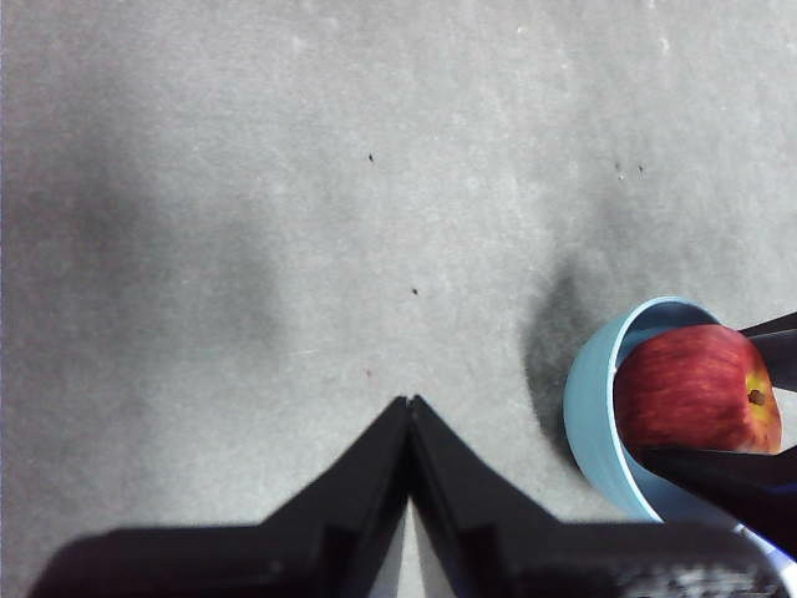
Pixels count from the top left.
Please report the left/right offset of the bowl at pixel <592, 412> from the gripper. Roughly 0.086 metres right.
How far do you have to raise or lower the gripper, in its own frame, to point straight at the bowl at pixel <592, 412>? Move the gripper 0.070 metres down.
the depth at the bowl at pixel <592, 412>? About 0.264 metres from the camera.
